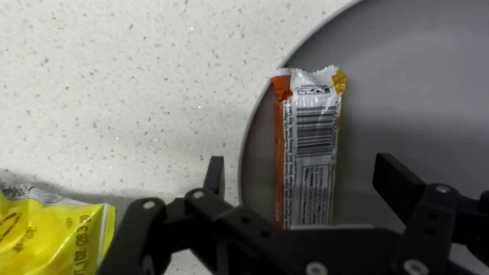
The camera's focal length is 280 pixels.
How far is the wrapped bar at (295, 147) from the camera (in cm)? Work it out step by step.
Actual size ≈ 4.0 cm
Edge pixels: (274, 148), (336, 146)
Size in pixels = sqrt((336 - 274)^2 + (148 - 146)^2) = 62 px
Distance = focal length * actual size / size in pixels = 280 * 4.0 / 62 = 18.1 cm
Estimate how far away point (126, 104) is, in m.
0.198
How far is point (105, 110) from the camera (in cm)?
20.0
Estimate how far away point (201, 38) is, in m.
0.184
